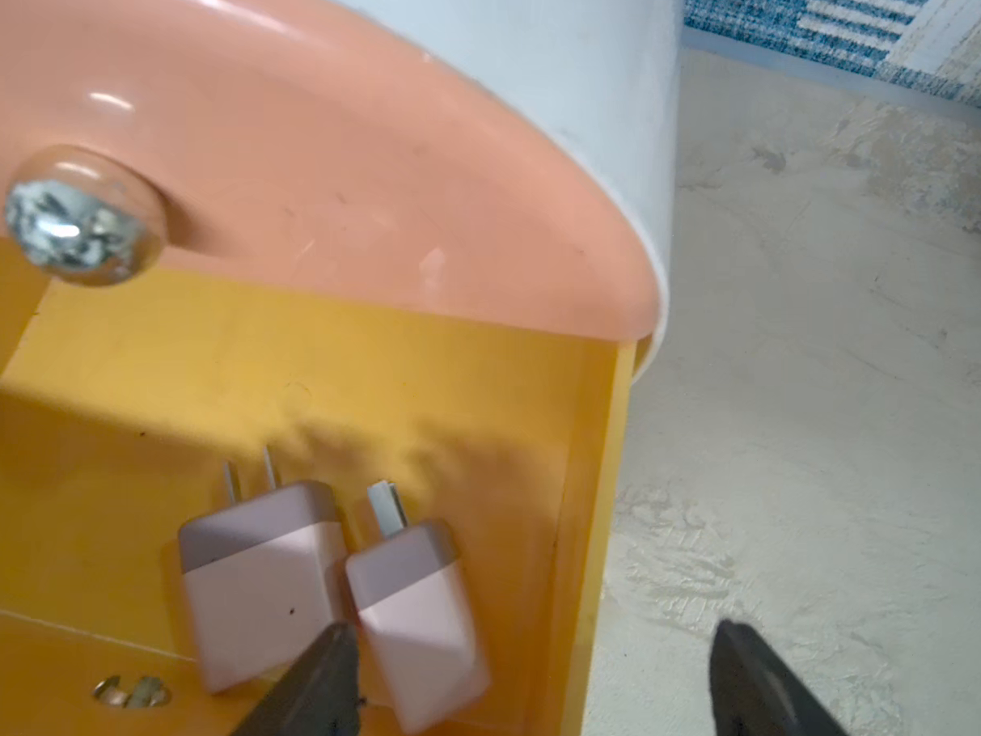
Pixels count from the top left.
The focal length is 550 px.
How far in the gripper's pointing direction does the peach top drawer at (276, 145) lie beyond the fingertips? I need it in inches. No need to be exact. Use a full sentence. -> Moving straight along its axis, the tool tip reaches the level of the peach top drawer at (276, 145) after 1 inch.
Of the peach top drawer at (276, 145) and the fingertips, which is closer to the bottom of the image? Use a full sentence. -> The fingertips are closer to the bottom edge than the peach top drawer at (276, 145).
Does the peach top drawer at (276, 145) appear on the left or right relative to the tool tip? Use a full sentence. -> In this image, the peach top drawer at (276, 145) sits on the gripper's left.
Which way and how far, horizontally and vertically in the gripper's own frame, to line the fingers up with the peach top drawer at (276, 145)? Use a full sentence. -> The in-plane displacement from the gripper axis to the peach top drawer at (276, 145) amounts to 4.2 cm left and 7.6 cm up.
